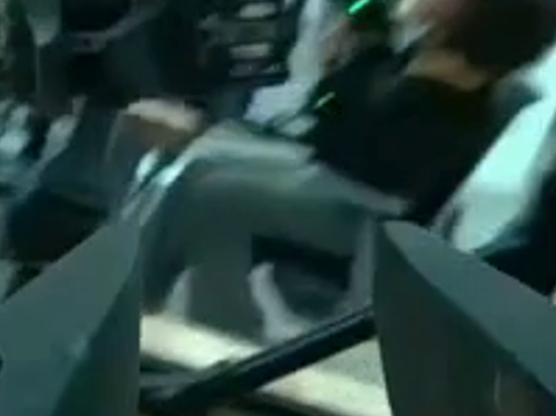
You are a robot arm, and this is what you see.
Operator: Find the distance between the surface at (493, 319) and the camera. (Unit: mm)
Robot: Approx. 83 millimetres.
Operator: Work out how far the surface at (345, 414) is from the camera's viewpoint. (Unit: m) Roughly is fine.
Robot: Approx. 0.84 metres.
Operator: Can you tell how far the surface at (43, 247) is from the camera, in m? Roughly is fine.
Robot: Approx. 0.70 metres.
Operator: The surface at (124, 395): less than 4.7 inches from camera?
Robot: Yes.
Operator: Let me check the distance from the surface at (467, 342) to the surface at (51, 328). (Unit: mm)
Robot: Approx. 36 millimetres.
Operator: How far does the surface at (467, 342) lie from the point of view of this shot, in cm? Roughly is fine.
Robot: Approx. 8 centimetres.
